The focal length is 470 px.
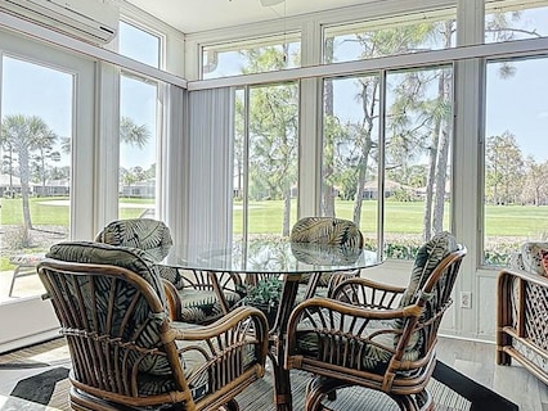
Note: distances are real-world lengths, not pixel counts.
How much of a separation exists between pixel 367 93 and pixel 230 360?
284 centimetres

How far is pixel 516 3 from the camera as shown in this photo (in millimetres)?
3442

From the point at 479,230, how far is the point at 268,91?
2.26 metres

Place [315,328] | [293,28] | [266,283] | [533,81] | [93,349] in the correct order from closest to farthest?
[93,349], [315,328], [266,283], [533,81], [293,28]

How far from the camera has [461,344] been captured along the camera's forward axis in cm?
342

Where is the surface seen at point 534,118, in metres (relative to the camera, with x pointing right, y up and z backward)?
(1.96, 0.65, -3.39)

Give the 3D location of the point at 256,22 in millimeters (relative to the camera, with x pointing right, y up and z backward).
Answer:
(-162, 1756, -4407)

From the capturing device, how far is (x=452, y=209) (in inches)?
142

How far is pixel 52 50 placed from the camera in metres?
3.50

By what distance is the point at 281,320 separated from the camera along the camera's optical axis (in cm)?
238

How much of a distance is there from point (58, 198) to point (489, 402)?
3199 millimetres

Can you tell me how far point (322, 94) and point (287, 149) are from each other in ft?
1.98

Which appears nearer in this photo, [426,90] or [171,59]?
[426,90]

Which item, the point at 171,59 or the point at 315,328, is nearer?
the point at 315,328

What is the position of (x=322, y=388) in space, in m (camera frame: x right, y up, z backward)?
(0.22, -0.81, -2.09)

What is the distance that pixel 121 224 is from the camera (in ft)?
9.38

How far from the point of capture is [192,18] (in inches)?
173

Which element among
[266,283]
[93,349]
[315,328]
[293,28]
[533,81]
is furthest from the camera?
[293,28]

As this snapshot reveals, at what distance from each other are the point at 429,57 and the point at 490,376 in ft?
7.46

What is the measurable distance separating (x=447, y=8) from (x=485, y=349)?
2.66 m

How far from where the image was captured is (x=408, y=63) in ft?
11.7

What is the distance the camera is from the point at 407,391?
1847mm

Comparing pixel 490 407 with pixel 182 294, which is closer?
pixel 490 407
